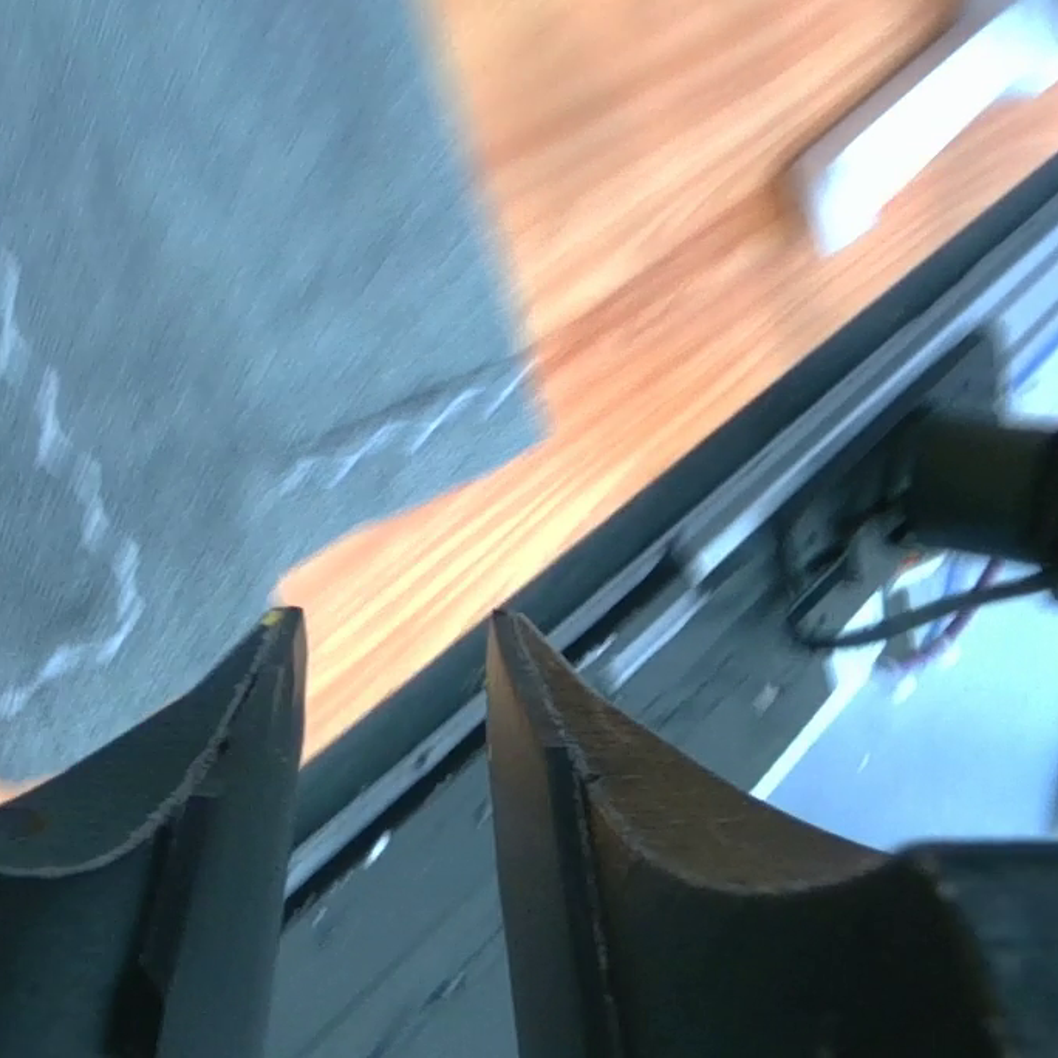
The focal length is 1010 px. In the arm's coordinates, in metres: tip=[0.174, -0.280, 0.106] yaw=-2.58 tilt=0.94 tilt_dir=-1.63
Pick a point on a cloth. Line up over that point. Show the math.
Cloth: at (39, 197)
Spot straight below the gripper: (124, 538)
Error right in the picture ≈ -0.016 m
Error up in the picture ≈ 0.073 m
Picture right, in the arm's axes = (cos(yaw), sin(yaw)) = (cos(-2.58), sin(-2.58)) = (-0.846, -0.533)
Picture up, in the arm's axes = (-sin(yaw), cos(yaw)) = (0.533, -0.846)
Move = error right × picture right + error up × picture up = -0.016 × (-0.846, -0.533) + 0.073 × (0.533, -0.846) = (0.052, -0.053) m
Goal = tip + move = (0.174, -0.280) + (0.052, -0.053) = (0.226, -0.333) m
Length of the move = √(0.052² + (-0.053)²) = 0.074 m
Already lined up (within 0.02 m)? 0.074 ≥ 0.02, so no
